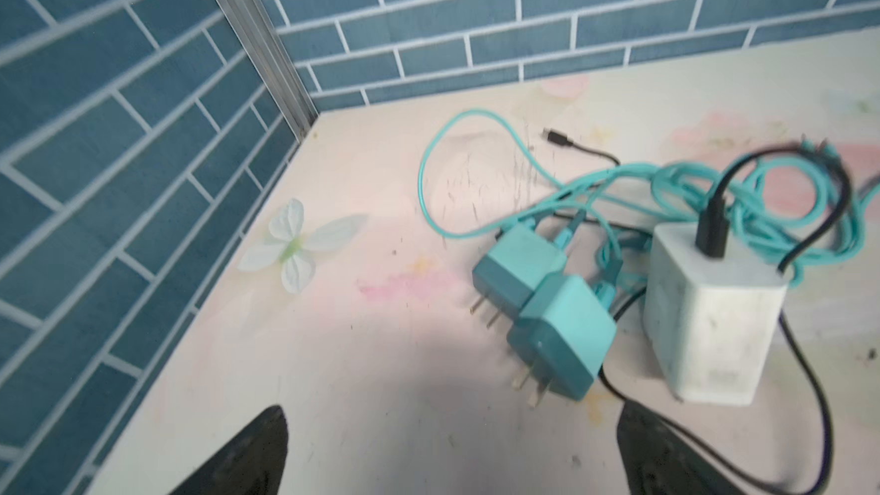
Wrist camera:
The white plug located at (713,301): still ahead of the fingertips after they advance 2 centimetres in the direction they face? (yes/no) yes
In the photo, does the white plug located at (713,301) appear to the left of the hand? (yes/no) no
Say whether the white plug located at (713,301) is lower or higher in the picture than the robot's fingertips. higher
